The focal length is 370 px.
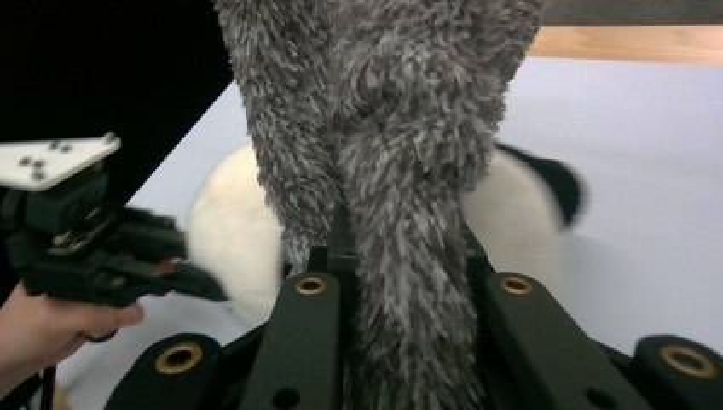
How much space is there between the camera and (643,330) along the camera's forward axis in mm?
208

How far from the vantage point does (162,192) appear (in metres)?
0.493

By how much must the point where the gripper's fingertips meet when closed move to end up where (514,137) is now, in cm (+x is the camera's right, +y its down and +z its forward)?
(12.0, -6.3, 19.9)

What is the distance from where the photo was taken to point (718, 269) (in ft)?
0.684

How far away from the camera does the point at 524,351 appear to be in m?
0.056

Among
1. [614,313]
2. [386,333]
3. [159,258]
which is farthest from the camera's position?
[159,258]

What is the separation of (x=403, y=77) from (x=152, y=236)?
25.4cm

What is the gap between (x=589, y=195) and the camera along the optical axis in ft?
0.852

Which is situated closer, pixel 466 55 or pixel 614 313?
pixel 466 55

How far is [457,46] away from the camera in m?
0.070

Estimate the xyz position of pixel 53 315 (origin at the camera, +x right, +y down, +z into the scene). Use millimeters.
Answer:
(-201, 72, 241)

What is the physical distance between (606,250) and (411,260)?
225 millimetres

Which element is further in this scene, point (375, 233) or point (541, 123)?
point (541, 123)

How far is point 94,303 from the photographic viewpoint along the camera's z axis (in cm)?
23.5

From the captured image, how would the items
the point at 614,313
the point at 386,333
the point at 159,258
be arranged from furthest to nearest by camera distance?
1. the point at 159,258
2. the point at 614,313
3. the point at 386,333

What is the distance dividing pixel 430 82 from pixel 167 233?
257 millimetres

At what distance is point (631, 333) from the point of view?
209mm

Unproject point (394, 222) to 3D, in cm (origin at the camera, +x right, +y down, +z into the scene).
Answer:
(0.6, 0.3, 7.0)

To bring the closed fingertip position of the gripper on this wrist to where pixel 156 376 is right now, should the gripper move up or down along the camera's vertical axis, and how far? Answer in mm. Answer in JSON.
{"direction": "down", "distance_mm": 18}

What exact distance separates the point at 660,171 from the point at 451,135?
25.7 cm

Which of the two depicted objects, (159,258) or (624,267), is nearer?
(624,267)

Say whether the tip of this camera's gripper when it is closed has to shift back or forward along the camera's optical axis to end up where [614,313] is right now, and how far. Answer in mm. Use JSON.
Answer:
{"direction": "forward", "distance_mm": 105}

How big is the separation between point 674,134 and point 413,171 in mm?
284

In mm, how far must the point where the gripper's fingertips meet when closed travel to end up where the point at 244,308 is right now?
165

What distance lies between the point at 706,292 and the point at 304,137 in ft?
0.800

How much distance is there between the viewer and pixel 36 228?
0.225 metres

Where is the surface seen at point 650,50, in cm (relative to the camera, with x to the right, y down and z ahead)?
(25.6, -13.6, 32.5)
